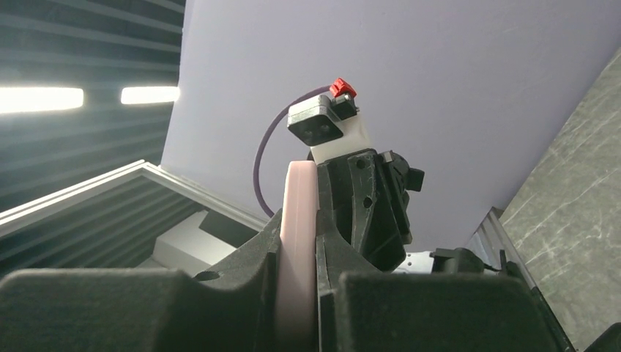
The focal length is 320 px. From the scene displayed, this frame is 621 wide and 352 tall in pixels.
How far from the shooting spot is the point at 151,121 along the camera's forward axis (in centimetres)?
269.4

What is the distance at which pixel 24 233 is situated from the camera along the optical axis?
211.3 cm

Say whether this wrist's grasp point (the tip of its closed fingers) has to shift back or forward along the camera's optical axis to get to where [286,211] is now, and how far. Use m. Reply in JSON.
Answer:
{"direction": "back", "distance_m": 0.038}

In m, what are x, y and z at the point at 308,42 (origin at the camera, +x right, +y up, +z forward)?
(-0.017, 0.302, 0.725)

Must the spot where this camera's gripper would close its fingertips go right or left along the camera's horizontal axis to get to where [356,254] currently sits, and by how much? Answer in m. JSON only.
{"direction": "right", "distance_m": 0.017}

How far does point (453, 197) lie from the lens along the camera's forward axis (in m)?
0.752

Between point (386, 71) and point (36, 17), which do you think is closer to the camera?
point (386, 71)

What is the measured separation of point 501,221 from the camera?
683 mm

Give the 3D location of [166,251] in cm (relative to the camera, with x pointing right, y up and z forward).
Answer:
(-166.4, -85.9, 351.2)

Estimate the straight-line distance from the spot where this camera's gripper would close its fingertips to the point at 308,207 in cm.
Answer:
3.8

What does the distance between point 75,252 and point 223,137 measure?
8.308 ft

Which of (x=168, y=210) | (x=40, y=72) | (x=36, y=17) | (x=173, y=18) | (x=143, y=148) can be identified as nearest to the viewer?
(x=36, y=17)

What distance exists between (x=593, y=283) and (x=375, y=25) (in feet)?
1.905

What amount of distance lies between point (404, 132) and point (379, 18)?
25.1 centimetres

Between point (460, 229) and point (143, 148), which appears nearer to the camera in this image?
point (460, 229)

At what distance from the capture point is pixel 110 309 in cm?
3.2

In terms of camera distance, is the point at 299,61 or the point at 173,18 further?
the point at 173,18

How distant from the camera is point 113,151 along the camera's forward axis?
2.443m

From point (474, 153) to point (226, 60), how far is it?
0.630 metres

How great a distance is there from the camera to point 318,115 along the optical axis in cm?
27.1

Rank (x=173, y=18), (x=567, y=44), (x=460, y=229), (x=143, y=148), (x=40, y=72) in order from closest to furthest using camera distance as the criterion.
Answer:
(x=567, y=44) → (x=460, y=229) → (x=40, y=72) → (x=173, y=18) → (x=143, y=148)

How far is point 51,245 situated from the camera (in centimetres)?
233.6

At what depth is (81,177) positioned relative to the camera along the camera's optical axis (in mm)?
2263

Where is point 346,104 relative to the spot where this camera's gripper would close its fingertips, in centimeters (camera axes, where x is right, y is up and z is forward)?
(3.2, 7.9, 12.7)

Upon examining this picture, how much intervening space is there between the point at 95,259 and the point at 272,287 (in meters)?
3.436

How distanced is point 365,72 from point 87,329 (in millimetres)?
737

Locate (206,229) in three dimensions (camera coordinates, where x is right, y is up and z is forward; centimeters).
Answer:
(-36.3, -18.4, 105.2)
